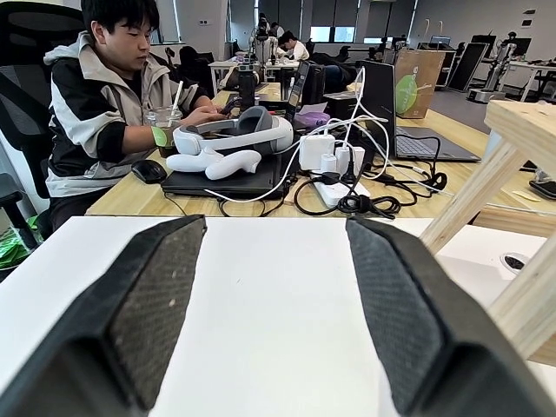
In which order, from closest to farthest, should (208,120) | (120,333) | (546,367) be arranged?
(120,333), (546,367), (208,120)

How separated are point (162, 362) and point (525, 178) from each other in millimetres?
910

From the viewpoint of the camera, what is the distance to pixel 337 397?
252 mm

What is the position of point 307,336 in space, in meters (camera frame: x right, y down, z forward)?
(0.036, 0.141, 0.305)

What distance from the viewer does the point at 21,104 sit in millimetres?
902

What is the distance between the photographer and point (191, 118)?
3.065 feet

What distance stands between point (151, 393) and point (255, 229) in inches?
16.57

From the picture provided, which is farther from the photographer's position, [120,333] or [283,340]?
[283,340]

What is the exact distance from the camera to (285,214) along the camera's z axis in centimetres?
54.3

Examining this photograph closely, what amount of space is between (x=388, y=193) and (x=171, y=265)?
625 millimetres

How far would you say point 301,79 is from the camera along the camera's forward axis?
108.2 centimetres

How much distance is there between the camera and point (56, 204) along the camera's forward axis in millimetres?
891

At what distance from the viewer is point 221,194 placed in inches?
22.89

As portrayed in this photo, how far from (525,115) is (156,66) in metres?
1.095

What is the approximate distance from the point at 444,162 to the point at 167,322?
89.8cm

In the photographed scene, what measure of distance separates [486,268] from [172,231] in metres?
0.477

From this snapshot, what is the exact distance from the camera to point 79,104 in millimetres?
798

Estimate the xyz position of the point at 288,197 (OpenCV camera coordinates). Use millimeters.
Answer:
(29, -40, 589)

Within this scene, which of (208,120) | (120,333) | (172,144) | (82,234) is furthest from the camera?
(208,120)

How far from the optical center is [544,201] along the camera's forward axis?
22.75 inches

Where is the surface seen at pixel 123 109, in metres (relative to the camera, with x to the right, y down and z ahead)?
(-0.506, -0.353, 0.883)

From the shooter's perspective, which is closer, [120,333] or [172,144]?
[120,333]
